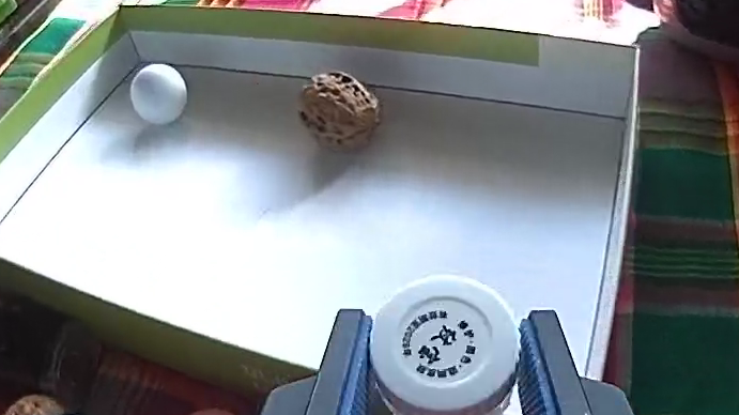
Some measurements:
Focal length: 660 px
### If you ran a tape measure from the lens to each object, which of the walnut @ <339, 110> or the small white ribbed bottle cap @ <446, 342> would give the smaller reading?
the small white ribbed bottle cap

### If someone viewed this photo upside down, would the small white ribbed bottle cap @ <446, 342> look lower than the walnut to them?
no

